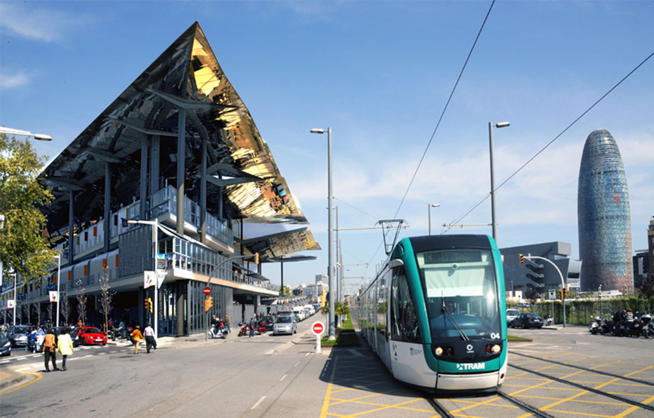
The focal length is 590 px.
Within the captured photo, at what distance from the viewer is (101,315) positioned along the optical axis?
223ft

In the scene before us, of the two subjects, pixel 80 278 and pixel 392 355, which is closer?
pixel 392 355

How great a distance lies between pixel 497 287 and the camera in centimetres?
1191

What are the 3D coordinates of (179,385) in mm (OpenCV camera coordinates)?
(-3920, 4689, 15609)

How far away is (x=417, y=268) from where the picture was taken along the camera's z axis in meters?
12.2

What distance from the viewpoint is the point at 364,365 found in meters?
19.4

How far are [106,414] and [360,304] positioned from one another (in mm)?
24856

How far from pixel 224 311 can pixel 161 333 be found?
11.2m

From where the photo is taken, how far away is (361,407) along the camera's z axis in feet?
35.7

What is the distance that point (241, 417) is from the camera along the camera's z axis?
10.1 meters

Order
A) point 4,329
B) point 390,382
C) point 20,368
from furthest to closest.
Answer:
point 4,329 > point 20,368 > point 390,382

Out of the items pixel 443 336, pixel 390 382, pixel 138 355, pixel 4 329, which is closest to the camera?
pixel 443 336

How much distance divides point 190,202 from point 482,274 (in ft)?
142

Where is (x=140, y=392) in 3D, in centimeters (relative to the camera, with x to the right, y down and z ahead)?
(-451, 445, 1421)

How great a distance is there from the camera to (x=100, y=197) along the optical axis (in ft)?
228

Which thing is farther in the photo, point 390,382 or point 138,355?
point 138,355

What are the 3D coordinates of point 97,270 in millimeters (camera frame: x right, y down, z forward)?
(-23963, 6434, 61094)

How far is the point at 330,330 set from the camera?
32.2m

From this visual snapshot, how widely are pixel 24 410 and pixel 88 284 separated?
54.7 m

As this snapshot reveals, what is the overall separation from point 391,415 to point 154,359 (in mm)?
19006

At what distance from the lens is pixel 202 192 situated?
53.7 metres

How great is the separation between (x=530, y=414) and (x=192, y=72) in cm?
3489

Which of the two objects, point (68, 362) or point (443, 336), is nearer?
point (443, 336)
